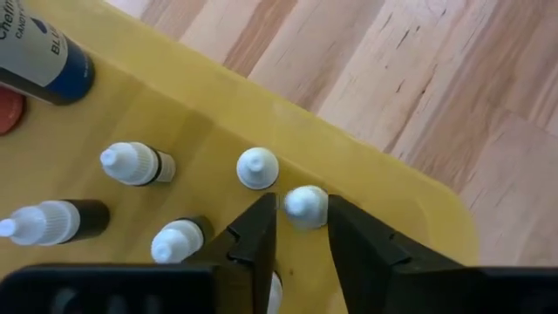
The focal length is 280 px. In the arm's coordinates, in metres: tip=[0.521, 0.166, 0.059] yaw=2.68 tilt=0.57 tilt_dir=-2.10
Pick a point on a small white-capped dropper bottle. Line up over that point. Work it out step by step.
Small white-capped dropper bottle: at (304, 207)
Spot straight below the gripper: (304, 209)
Gap right in the image ≈ 0.000 m
Gap up in the image ≈ 0.001 m
Image right, in the arm's axes = (cos(yaw), sin(yaw)) = (cos(2.68), sin(2.68)) = (-0.895, 0.445)
Image up, in the arm's axes = (-sin(yaw), cos(yaw)) = (-0.445, -0.895)
Move = gap right * image right + gap up * image up = 0.000 * (-0.895, 0.445) + 0.001 * (-0.445, -0.895) = (0.000, -0.001) m
Target = tip + move = (0.521, 0.166) + (0.000, -0.001) = (0.521, 0.165) m
Distance to move = sqrt(0.000^2 + (-0.001)^2) = 0.001 m
Already lined up (within 0.02 m)? 0.001 < 0.02, so yes
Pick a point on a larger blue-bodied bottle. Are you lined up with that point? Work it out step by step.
Larger blue-bodied bottle: at (39, 57)
Spot straight below the gripper: (304, 209)
Gap right in the image ≈ -0.109 m
Gap up in the image ≈ 0.062 m
Image right, in the arm's axes = (cos(yaw), sin(yaw)) = (cos(2.68), sin(2.68)) = (-0.895, 0.445)
Image up, in the arm's axes = (-sin(yaw), cos(yaw)) = (-0.445, -0.895)
Move = gap right * image right + gap up * image up = -0.109 * (-0.895, 0.445) + 0.062 * (-0.445, -0.895) = (0.070, -0.104) m
Target = tip + move = (0.521, 0.166) + (0.070, -0.104) = (0.591, 0.062) m
Distance to move = sqrt(0.070^2 + (-0.104)^2) = 0.125 m
Lined up (within 0.02 m)? 0.125 >= 0.02, so no
